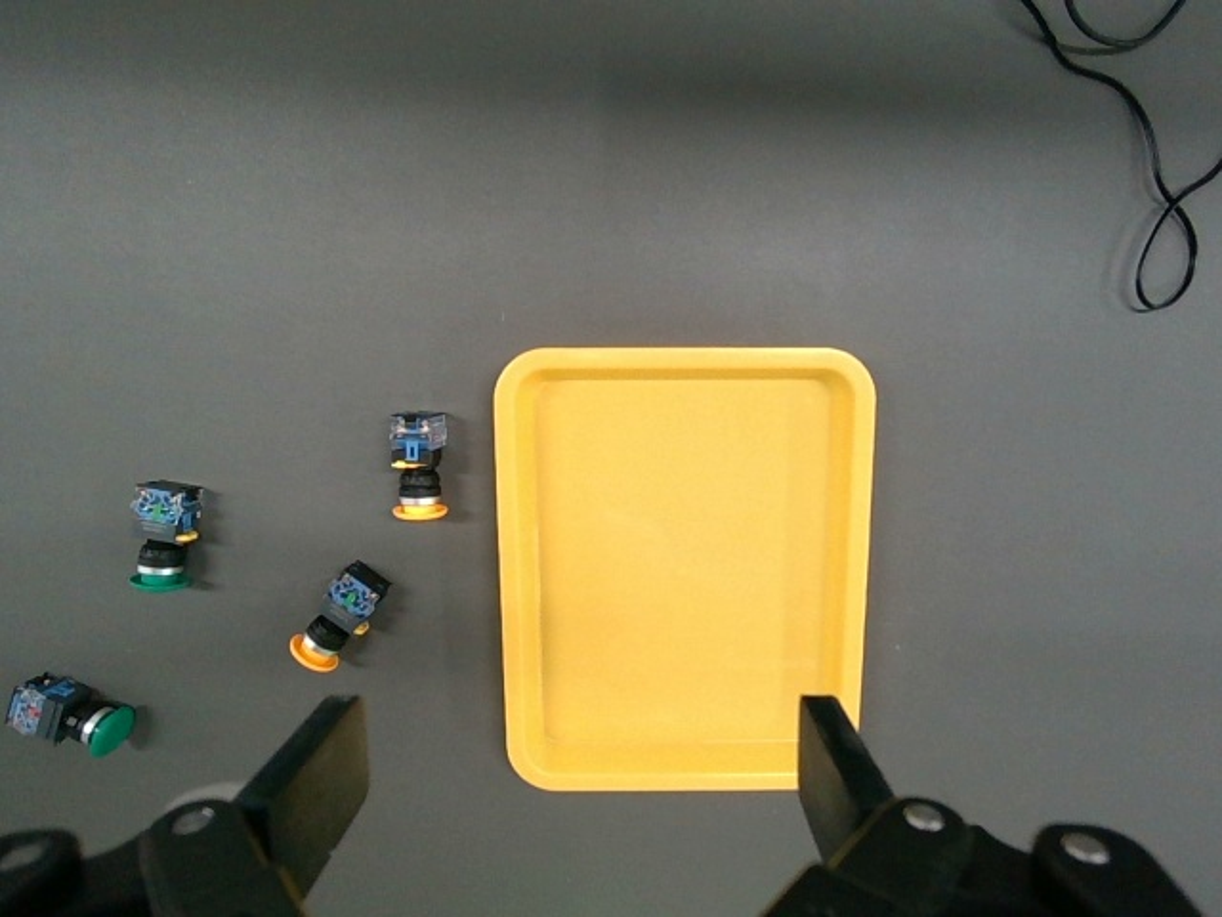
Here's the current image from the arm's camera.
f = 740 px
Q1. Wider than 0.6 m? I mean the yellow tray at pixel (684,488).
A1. No.

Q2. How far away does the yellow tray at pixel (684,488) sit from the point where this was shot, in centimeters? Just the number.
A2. 55.2

